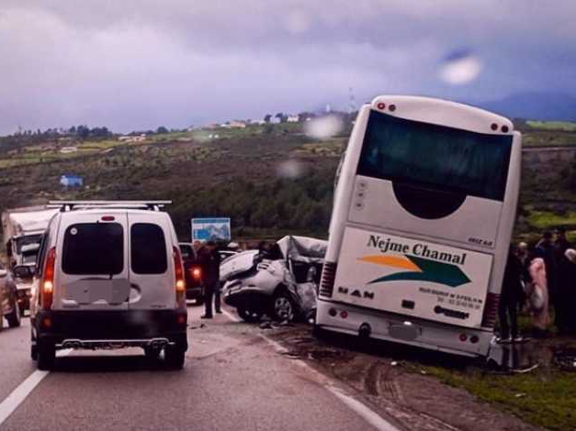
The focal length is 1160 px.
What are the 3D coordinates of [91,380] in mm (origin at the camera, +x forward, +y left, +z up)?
(13604, 2299, -1928)

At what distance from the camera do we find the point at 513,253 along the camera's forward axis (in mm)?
21323

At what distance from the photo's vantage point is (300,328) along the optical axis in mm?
22156

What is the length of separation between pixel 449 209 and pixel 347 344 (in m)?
3.16

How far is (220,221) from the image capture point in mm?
53191

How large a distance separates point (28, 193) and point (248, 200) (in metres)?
15.9

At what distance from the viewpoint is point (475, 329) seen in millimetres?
16341

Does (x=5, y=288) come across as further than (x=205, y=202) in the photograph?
No

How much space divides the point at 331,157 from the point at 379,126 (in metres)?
50.3

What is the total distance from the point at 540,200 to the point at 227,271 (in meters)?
19.8

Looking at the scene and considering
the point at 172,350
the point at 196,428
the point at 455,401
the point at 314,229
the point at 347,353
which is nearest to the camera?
the point at 196,428

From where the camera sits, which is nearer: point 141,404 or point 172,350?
point 141,404

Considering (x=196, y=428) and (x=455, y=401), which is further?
(x=455, y=401)

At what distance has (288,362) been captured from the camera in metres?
16.0

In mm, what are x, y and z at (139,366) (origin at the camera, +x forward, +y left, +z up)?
(15307, 1958, -1988)

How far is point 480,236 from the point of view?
16.3m

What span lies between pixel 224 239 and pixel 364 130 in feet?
119

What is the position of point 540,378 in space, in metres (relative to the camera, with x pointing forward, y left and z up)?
(15.35, -3.33, -2.15)

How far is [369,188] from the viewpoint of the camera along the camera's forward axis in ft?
53.9

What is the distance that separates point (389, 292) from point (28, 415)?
6913 millimetres

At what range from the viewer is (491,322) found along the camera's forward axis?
641 inches

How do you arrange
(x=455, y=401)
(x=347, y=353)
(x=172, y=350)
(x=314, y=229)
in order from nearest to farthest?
(x=455, y=401) → (x=172, y=350) → (x=347, y=353) → (x=314, y=229)

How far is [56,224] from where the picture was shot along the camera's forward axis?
556 inches
